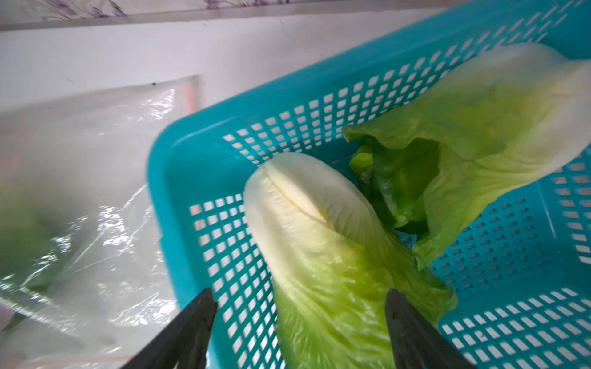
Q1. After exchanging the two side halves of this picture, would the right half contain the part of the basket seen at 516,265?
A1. no

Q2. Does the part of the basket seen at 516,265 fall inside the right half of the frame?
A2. yes

